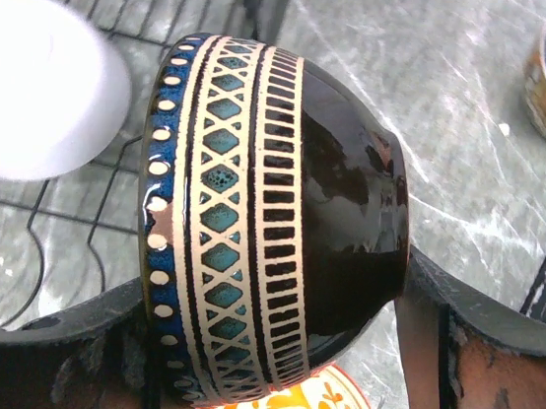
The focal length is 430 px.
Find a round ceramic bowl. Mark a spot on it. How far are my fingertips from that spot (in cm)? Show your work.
Where the fingertips would meet: pixel (305, 244), depth ≈ 14.9 cm
Round ceramic bowl: pixel (273, 217), depth ≈ 8.9 cm
Forward = object depth − fingertip depth = 8.9 − 14.9 = -6.0 cm
Right of the fingertips ≈ -0.4 cm
Down from the fingertips ≈ -1.3 cm
Distance = √(forward² + right² + down²) = √((-6.0)² + (-0.4)² + (-1.3)²) = 6.2 cm
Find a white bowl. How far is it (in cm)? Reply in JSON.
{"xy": [18, 76], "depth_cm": 21.2}
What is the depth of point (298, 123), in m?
0.096
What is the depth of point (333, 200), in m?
0.097
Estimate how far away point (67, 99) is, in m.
0.225
